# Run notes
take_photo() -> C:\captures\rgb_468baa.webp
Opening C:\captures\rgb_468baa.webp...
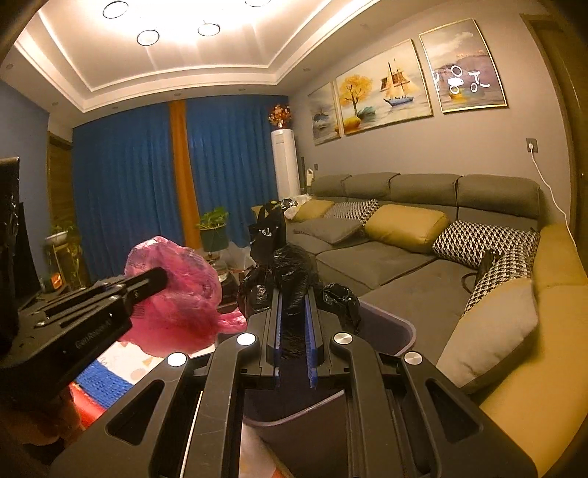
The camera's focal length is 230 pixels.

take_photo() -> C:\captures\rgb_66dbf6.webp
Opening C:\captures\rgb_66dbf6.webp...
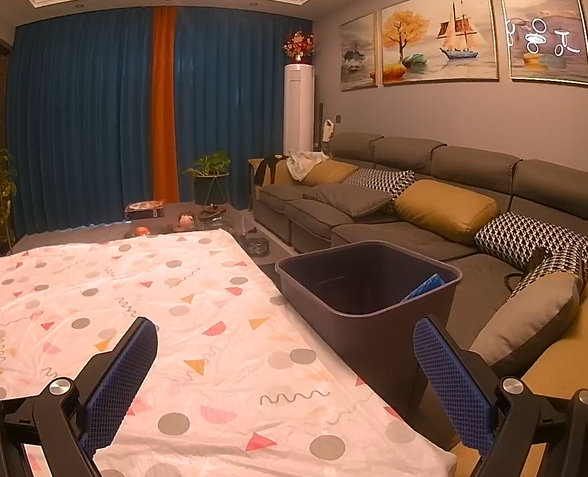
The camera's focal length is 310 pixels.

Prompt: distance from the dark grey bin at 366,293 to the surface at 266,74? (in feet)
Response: Just about 11.0 feet.

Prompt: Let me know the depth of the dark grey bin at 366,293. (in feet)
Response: Roughly 2.0 feet from the viewpoint.

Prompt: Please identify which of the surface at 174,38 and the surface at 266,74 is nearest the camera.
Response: Pretty sure it's the surface at 174,38.

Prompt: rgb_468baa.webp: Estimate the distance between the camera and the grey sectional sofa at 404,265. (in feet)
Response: Looks like 3.9 feet.

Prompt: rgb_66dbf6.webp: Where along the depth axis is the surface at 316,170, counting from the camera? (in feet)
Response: It's about 8.9 feet away.

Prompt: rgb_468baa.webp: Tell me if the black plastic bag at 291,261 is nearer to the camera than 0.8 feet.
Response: Yes

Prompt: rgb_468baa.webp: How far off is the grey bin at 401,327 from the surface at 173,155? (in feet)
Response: The distance is about 11.0 feet.

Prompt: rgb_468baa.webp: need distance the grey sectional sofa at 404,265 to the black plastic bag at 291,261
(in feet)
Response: About 4.1 feet, straight-line.

